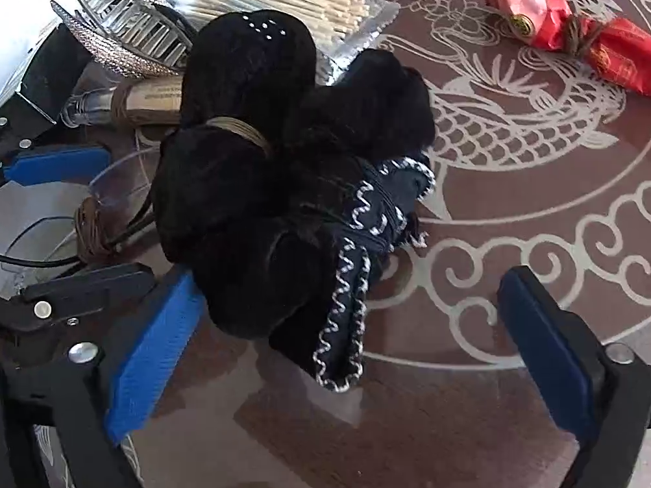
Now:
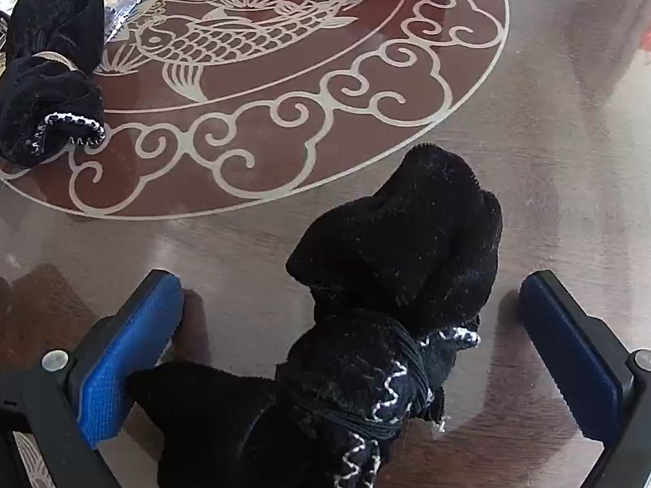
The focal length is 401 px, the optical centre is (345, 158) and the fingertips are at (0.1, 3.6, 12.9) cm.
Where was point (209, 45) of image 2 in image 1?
[454, 135]
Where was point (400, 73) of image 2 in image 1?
out of view
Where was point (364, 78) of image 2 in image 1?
[619, 231]
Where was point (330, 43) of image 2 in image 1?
[589, 171]
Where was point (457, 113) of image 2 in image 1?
out of view
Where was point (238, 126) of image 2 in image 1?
[485, 267]
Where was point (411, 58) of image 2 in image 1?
out of view
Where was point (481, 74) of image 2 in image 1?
out of view
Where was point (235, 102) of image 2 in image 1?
[483, 231]
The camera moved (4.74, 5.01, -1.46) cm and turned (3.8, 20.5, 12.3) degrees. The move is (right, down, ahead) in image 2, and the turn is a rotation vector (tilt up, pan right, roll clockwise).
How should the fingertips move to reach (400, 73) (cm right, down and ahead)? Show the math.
Match in image 1: out of view, so can't triangulate
Depth by eye ≈ 15.8 cm
Right of the camera = (x - centre x) · depth / focal length = (400 - 345) · 15.8 / 401 = 2.2 cm
Down from the camera = (y - centre y) · depth / focal length = (73 - 158) · 15.8 / 401 = -3.3 cm
Offset = (right, down, depth) - fingertips = (2.2, -3.3, 15.8) - (0.1, 3.6, 12.9) = (2.1, -6.9, 2.9) cm
Between the fingers? no
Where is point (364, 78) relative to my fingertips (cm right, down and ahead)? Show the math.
Match in image 1: (619, 231)
Lens distortion: large, but it has little effect on this depth
With the camera's turn undone = (619, 231) rotated by (-3.8, -20.5, -12.3) degrees = (456, 208)
Parallax in y = 208 - 78 = 130 px
Pixels from centre = 208 - 158 = 50 px
Depth = (focal length · move down - pixels from centre · move ahead) / parallax = (401 · 5.01 - 50 · (-1.46)) / 130 = (2009.01 - (-73)) / 130 = 2082.01 / 130 = 16.0 cm
Right of the camera = (x - centre x) · depth / focal length = (364 - 345) · 16.0 / 401 = 0.8 cm
Down from the camera = (y - centre y) · depth / focal length = (78 - 158) · 16.0 / 401 = -3.2 cm
Offset = (right, down, depth) - fingertips = (0.8, -3.2, 16.0) - (0.1, 3.6, 12.9) = (0.7, -6.8, 3.1) cm
Between the fingers? no
